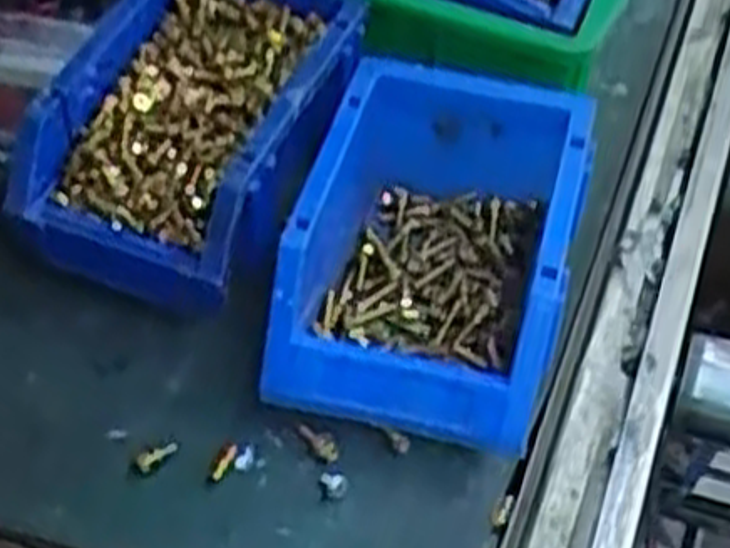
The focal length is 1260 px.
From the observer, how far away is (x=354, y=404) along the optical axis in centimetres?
48.5

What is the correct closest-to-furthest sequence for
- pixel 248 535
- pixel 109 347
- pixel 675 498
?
pixel 248 535 → pixel 109 347 → pixel 675 498

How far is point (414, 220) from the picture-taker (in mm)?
567

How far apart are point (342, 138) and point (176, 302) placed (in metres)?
0.095

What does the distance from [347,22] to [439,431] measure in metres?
0.186

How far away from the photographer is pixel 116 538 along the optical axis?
19.11 inches

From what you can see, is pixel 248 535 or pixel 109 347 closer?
pixel 248 535

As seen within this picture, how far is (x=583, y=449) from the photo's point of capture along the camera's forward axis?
0.531m

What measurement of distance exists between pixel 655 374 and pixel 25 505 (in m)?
0.271

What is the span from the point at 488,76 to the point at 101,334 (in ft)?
0.644

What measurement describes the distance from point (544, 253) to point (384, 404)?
0.085 meters

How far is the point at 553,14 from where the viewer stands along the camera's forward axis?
566 mm

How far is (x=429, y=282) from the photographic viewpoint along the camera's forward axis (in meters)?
0.543

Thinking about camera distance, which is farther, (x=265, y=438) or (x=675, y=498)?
(x=675, y=498)

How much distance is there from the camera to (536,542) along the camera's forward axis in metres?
0.498

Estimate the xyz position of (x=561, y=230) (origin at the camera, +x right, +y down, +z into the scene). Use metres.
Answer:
(0.074, -0.016, 0.474)

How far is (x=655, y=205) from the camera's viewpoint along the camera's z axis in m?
0.615

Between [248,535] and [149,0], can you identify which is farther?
[149,0]

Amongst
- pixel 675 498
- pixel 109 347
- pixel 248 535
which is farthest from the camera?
pixel 675 498

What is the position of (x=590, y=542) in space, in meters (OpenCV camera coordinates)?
(0.091, 0.109, 0.511)

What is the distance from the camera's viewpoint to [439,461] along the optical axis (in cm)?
50.0

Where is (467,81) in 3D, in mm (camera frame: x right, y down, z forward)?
(43, -81, 530)

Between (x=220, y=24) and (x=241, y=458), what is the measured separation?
0.202 m
